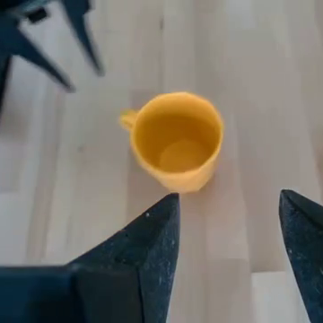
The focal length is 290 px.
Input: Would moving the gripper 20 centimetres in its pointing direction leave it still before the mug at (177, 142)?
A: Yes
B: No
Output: A
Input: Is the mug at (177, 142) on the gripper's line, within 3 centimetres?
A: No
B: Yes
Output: A
